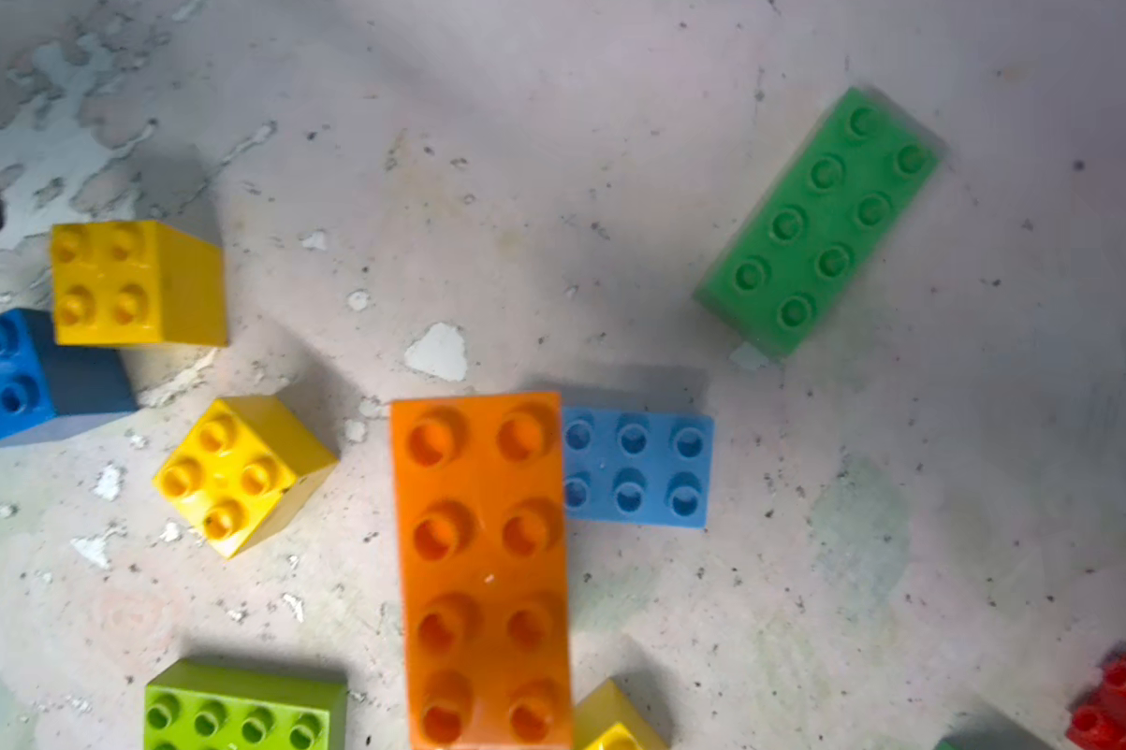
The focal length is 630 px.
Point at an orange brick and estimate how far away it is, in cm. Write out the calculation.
Location: (475, 449)
Opposite edges: (402, 580), (565, 571)
Size in the image = √((565 - 402)² + (580 - 571)²) = 163 px
Physical size ≈ 3.0 cm
Distance = focal length · physical size / size in the image = 630 · 3.0 / 163 = 11.6 cm
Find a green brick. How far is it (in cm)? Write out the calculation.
Location: (805, 242)
Opposite edges: (773, 190), (865, 261)
Size in the image = √((865 - 773)² + (261 - 190)²) = 116 px
Physical size ≈ 3.3 cm
Distance = focal length · physical size / size in the image = 630 · 3.3 / 116 = 17.9 cm
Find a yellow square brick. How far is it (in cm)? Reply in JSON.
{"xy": [138, 277], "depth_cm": 18.1}
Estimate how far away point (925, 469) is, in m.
0.203
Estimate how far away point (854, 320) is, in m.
0.202
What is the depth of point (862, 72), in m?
0.197
